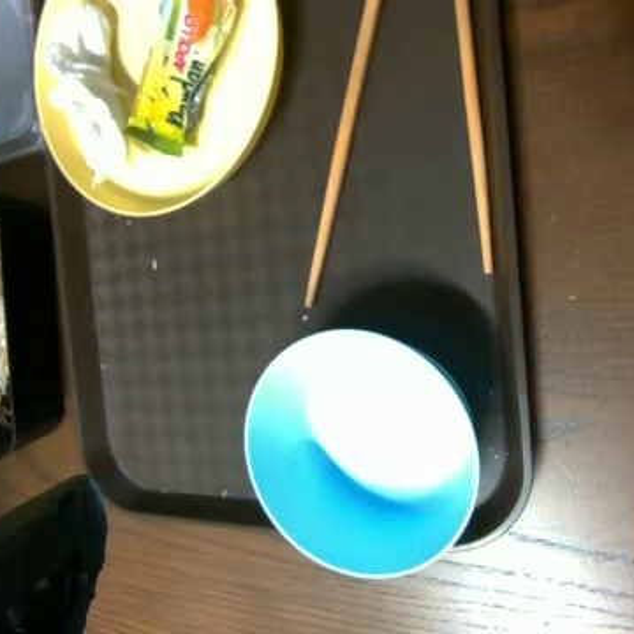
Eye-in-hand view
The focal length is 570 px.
Would a small leftward step of the gripper, as seen by the wrist camera, shrink its side-to-side gap to the green-and-orange packet at 166,106? Format: JSON
=> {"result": "yes"}
If the image gets a direction arrow showing which way the gripper must move to reach the green-and-orange packet at 166,106, does it point left or right? Format: JSON
=> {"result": "left"}
